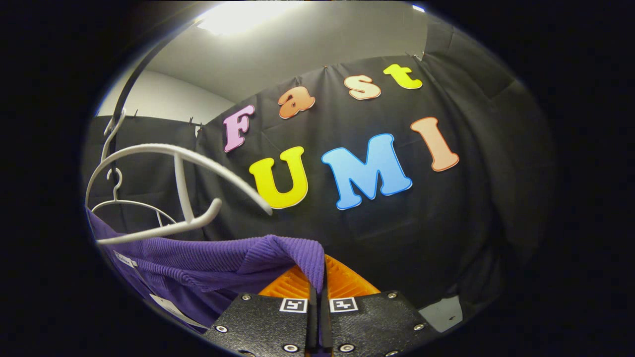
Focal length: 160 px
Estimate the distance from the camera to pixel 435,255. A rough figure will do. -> 500 millimetres
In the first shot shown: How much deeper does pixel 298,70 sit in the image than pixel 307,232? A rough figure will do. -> 1222 millimetres
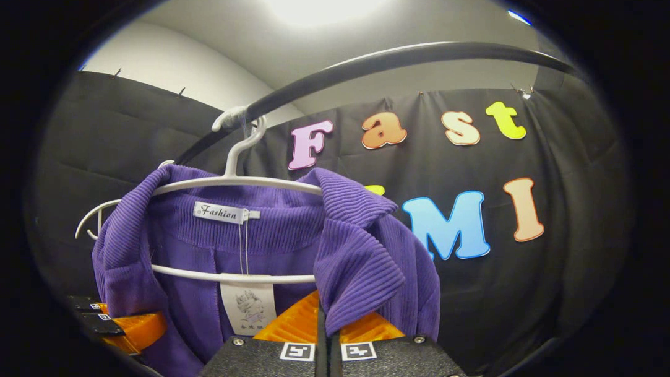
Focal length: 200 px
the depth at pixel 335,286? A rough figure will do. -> 108 millimetres
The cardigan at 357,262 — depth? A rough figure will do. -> 108 millimetres
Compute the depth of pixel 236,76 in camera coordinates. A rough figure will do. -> 1837 millimetres
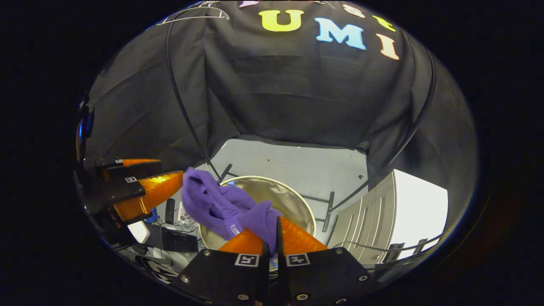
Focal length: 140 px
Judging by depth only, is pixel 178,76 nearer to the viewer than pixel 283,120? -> yes
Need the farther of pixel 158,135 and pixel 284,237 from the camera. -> pixel 158,135
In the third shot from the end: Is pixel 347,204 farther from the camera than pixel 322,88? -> no
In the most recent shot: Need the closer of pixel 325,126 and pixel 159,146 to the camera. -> pixel 159,146
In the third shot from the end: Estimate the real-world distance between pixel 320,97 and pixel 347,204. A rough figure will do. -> 656 millimetres
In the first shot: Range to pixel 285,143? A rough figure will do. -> 770 millimetres
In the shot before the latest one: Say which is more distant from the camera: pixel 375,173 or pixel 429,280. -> pixel 375,173
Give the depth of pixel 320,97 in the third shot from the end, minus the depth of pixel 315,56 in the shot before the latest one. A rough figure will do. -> -1034 millimetres
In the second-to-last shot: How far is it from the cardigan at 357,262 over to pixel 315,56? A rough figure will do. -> 2470 millimetres
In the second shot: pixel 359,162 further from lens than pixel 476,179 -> yes
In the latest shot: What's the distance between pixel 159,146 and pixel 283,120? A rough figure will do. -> 950 millimetres
